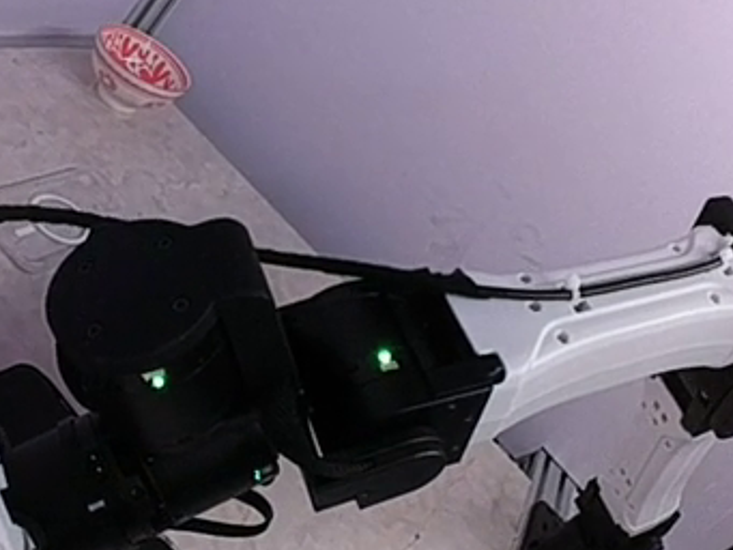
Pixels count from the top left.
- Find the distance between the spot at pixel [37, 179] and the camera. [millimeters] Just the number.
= 579
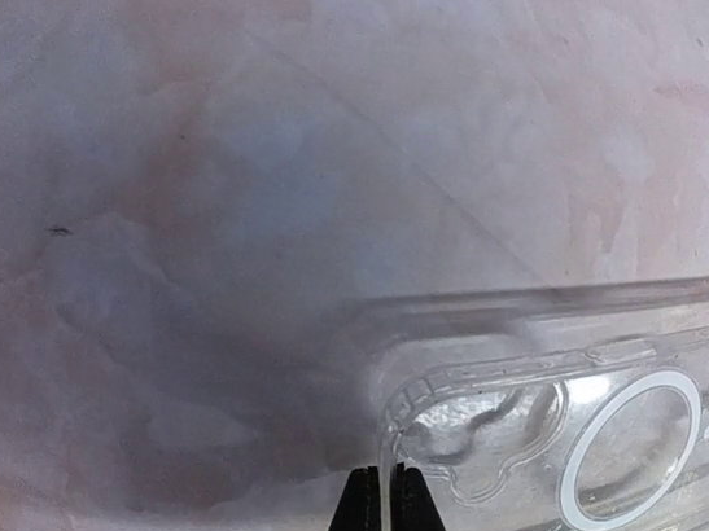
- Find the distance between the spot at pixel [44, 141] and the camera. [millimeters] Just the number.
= 86
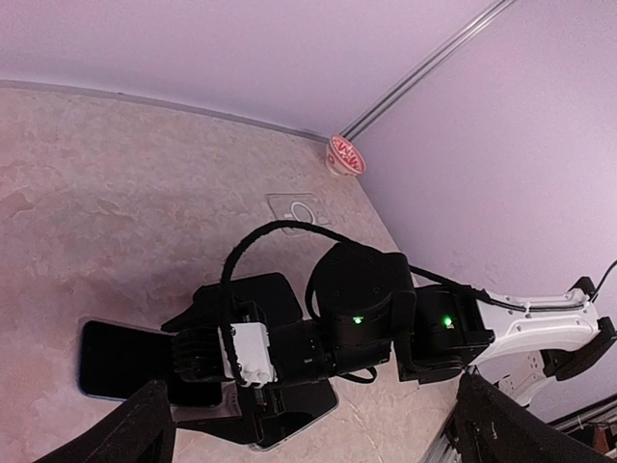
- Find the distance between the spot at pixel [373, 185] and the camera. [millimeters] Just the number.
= 958
